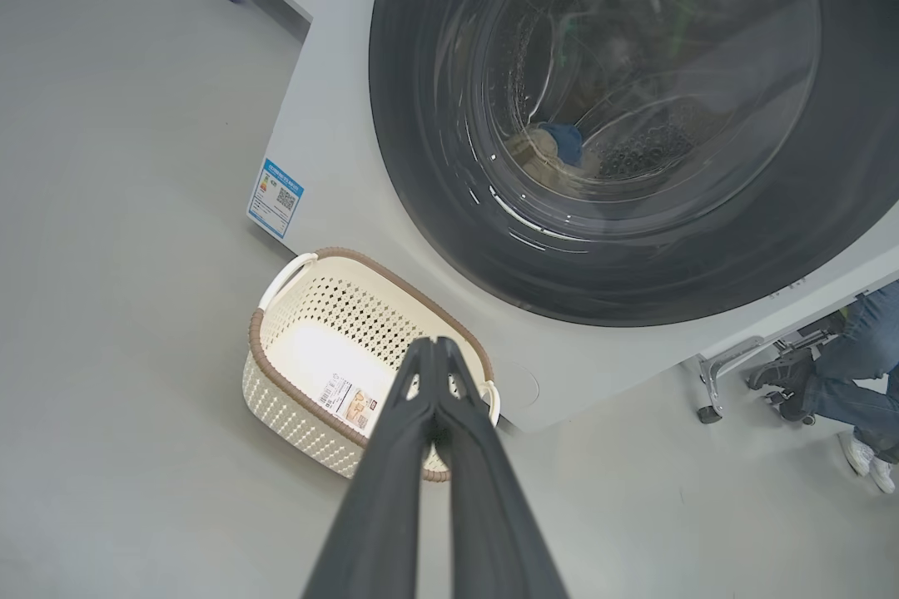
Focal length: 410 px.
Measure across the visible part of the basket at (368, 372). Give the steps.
Physical size ≈ 24.2 cm
Opposite edges: (308, 455), (425, 296)
Apparent size = √((425 - 308)² + (455 - 296)²) = 197 px
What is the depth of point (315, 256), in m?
0.482
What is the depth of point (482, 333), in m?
0.576
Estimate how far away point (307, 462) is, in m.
0.481
